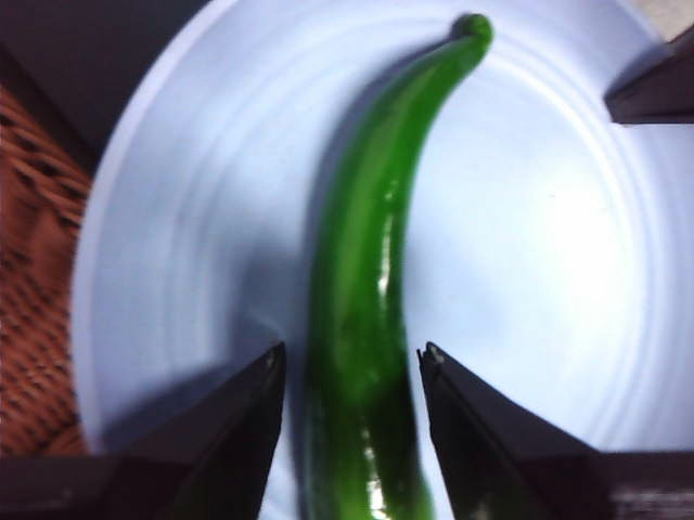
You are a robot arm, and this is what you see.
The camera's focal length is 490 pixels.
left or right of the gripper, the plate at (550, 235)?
From what I can see, right.
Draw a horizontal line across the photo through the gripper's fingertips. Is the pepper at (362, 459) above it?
Nope.
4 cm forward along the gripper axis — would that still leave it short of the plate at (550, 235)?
Yep
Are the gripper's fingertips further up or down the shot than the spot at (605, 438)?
The gripper's fingertips are further up in the shot.
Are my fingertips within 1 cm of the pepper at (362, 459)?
Nope
